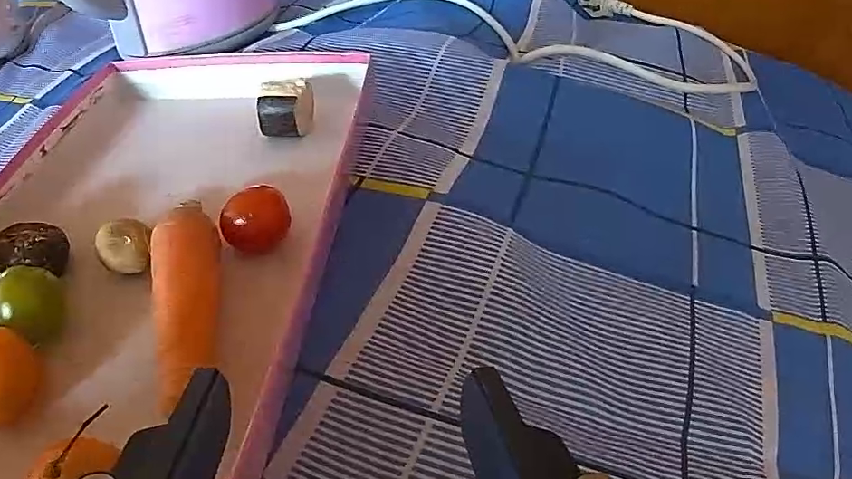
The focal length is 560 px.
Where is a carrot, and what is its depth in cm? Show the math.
Position in the image: (184, 287)
Endpoints: (153, 306), (221, 306)
Apparent size = 221 - 153 = 68 px
Actual size ≈ 2.6 cm
Depth = focal length * actual size / apparent size = 560 * 2.6 / 68 = 21.4 cm
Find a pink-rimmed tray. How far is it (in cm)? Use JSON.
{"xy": [324, 222], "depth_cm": 21.6}
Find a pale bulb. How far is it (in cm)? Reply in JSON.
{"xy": [121, 244], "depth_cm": 22.9}
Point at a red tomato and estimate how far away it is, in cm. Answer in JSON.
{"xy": [255, 218], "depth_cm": 23.1}
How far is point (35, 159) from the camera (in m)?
0.292
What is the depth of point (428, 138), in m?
0.309
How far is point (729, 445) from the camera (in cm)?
16.1
